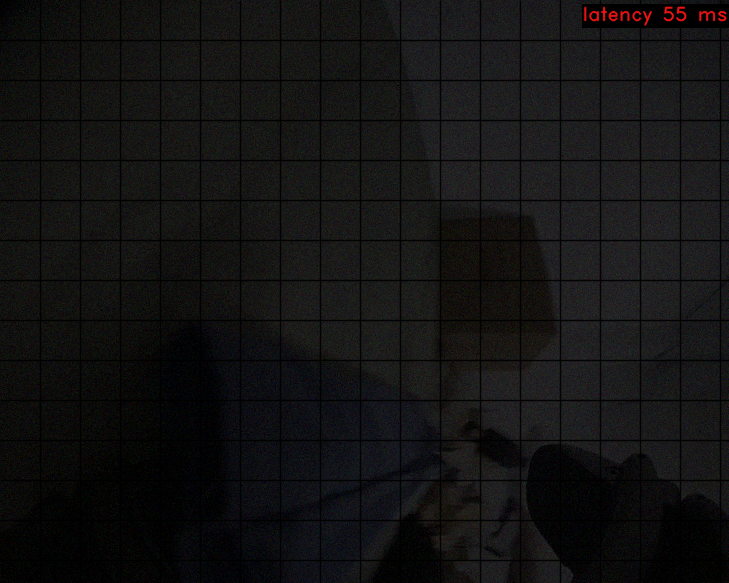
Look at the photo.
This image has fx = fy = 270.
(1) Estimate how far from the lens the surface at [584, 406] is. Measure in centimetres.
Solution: 256
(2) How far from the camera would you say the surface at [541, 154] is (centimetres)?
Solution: 85
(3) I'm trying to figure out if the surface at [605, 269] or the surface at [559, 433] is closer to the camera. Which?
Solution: surface at [605, 269]
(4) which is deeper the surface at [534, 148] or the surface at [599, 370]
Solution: surface at [599, 370]
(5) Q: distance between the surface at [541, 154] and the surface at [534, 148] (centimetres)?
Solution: 4
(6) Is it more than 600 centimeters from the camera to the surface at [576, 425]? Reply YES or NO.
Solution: NO.
